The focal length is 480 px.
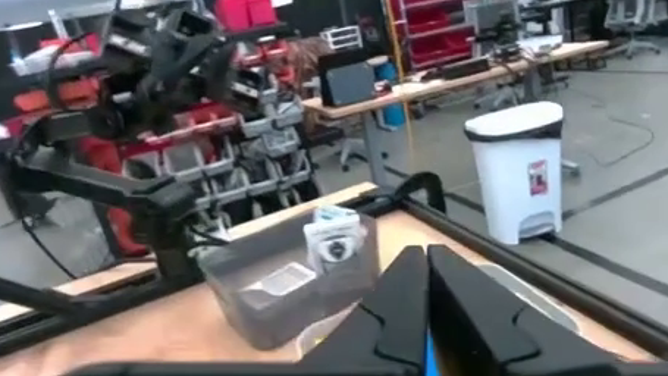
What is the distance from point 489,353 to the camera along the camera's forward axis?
0.197 ft

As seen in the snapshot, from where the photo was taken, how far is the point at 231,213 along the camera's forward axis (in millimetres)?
2366

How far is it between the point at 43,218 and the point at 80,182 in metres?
3.611

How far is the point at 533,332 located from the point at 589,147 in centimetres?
361.4

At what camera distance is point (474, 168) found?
11.029ft

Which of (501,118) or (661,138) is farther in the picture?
(661,138)

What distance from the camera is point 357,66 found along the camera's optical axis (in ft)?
7.776

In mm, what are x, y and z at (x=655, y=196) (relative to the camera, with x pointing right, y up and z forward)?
(1693, -43, 2348)

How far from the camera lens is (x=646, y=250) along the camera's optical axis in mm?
1943

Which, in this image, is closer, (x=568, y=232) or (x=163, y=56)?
(x=163, y=56)

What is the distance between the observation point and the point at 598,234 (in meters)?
2.158

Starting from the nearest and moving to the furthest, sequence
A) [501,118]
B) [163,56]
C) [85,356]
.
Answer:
[163,56] < [85,356] < [501,118]

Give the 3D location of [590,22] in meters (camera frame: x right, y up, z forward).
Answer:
(2.900, 1.866, 5.080)

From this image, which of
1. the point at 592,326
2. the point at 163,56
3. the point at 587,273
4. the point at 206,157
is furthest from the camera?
the point at 206,157

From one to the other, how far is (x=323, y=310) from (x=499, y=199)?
178.5cm

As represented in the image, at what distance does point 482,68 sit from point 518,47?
0.384 meters

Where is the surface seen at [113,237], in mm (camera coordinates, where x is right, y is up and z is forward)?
(-1184, -266, 2684)

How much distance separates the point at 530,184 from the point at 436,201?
4.939ft

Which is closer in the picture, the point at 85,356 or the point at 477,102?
the point at 85,356

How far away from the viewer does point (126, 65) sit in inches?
20.78

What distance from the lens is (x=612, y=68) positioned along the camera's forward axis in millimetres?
5036

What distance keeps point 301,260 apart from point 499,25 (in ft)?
9.899

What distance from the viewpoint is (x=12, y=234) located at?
4208mm
